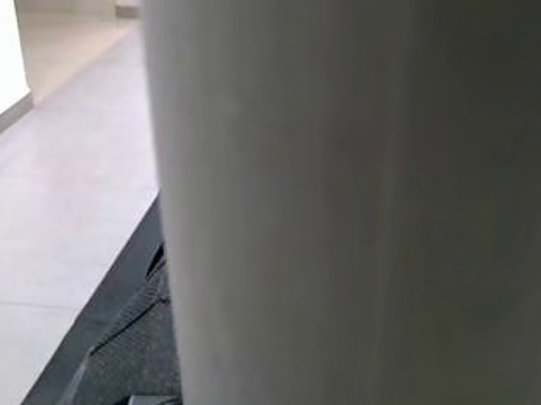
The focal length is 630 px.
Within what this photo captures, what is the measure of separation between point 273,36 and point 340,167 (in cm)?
1.2

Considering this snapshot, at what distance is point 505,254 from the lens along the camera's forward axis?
0.050 meters

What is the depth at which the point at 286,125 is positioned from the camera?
50 mm

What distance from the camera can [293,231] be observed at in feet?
0.178

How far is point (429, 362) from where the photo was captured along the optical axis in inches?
2.22

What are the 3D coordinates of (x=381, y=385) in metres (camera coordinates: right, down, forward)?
(0.010, 0.016, 0.059)

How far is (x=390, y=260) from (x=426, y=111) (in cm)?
1.3

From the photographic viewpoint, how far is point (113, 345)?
83mm

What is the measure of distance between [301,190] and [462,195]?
0.013m

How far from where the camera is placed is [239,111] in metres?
0.051

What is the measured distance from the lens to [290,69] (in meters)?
0.049

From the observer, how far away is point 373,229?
0.170ft

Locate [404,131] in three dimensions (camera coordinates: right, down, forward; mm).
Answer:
(10, -6, 48)

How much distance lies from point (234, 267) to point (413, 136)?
2.1 centimetres

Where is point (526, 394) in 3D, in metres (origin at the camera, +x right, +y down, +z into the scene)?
(0.023, 0.017, 0.057)

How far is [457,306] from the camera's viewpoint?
0.053m
